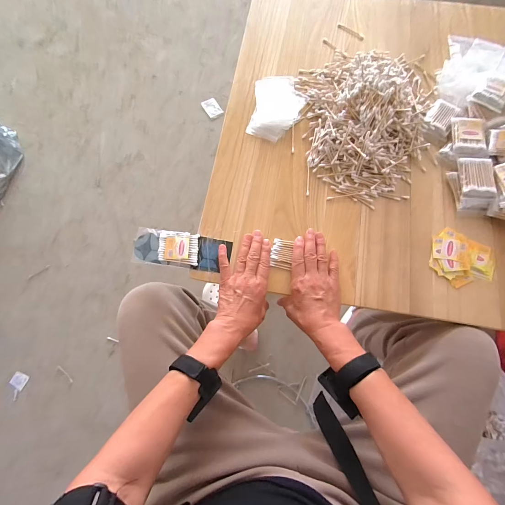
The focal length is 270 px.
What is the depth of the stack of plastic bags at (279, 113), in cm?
57.1
